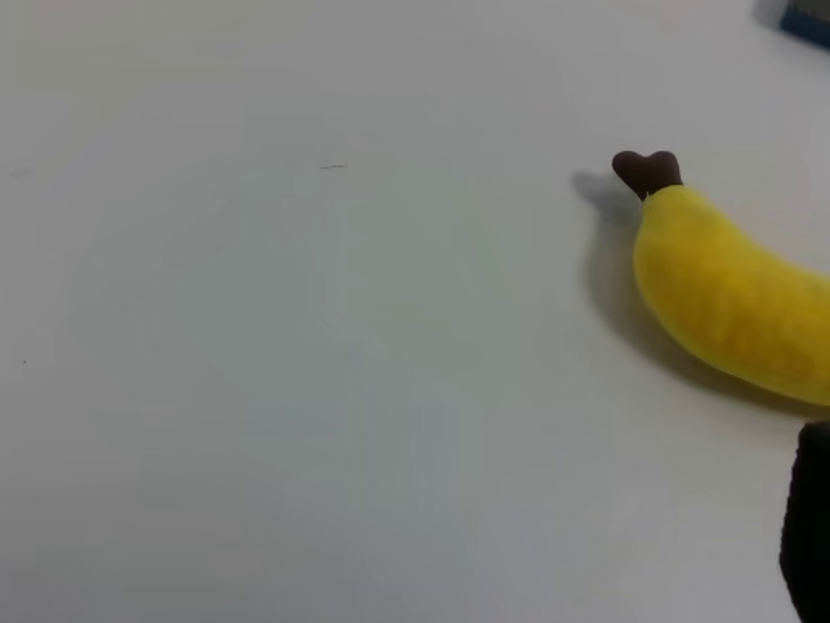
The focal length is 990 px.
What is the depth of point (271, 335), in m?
0.41
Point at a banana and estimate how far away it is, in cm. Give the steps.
Position in the image: (780, 325)
Endpoints: (691, 353), (765, 248)
Span in pixels = √((765 − 691)² + (353 − 248)²) = 128 px
Actual span ≈ 5.0 cm
Depth = focal length × actual span ÷ span in pixels = 990 × 5.0 ÷ 128 = 38.7 cm
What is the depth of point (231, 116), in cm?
48.0
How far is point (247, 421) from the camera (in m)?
0.39
